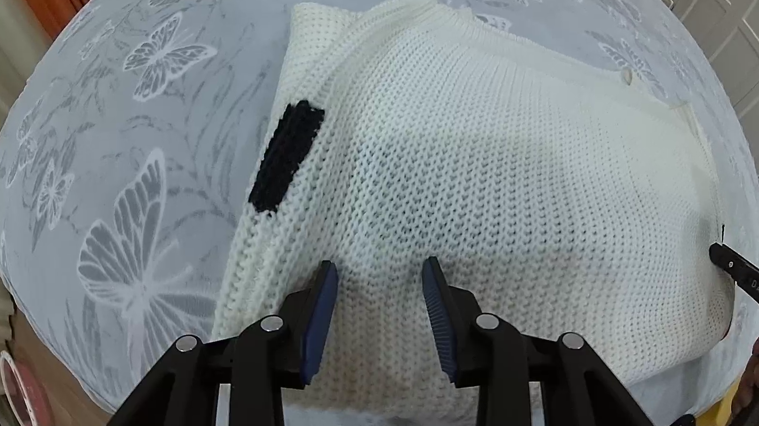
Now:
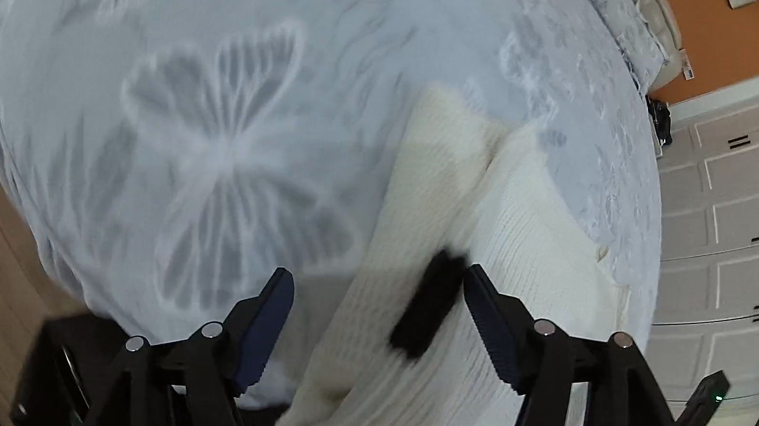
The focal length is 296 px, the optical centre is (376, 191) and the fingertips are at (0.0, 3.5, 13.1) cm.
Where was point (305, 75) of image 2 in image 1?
[173, 189]
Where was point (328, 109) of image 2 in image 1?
[197, 208]
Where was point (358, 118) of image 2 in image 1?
[224, 199]
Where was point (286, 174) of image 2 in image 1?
[182, 289]
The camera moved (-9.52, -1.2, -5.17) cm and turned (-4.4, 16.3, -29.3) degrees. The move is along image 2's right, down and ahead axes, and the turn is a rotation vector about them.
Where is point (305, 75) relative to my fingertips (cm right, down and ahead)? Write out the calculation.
Match in image 1: (173, 189)
Lens distortion: too large to triangulate
Depth ≈ 15.5 cm
Right of the camera ≈ -4.0 cm
Down from the camera ≈ -6.6 cm
From the fingertips = (right, down, depth) - fingertips = (-4.0, -6.6, 15.5) - (0.0, 3.5, 13.1) = (-4.0, -10.1, 2.4) cm
If I closed now, would that point be between the fingertips? no
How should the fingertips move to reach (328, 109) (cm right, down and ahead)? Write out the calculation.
Match in image 1: (197, 208)
Lens distortion: too large to triangulate
Depth ≈ 15.9 cm
Right of the camera ≈ -2.7 cm
Down from the camera ≈ -4.6 cm
From the fingertips = (right, down, depth) - fingertips = (-2.7, -4.6, 15.9) - (0.0, 3.5, 13.1) = (-2.7, -8.1, 2.8) cm
If I closed now, would that point be between the fingertips? no
